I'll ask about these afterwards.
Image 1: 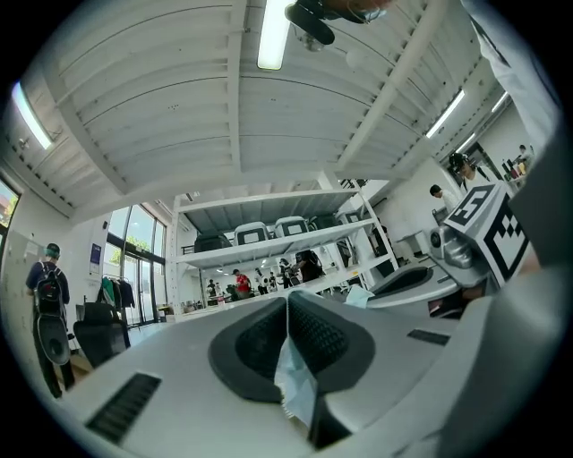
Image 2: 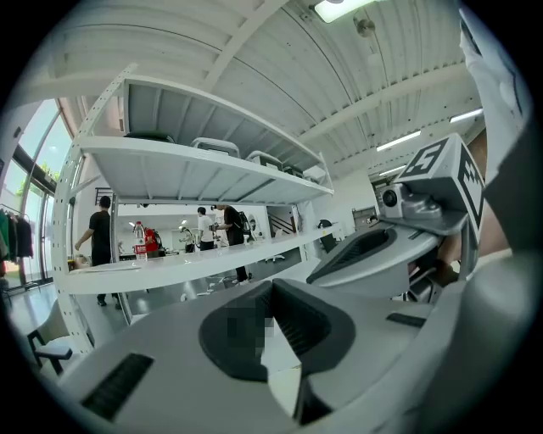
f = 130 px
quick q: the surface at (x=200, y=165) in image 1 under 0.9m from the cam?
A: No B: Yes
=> A
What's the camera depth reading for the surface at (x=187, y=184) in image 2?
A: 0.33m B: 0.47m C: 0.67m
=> C
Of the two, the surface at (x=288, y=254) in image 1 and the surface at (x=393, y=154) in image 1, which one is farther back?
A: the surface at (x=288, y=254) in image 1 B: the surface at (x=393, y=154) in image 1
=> B
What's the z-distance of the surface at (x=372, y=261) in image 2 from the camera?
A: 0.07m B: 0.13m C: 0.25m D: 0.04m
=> A
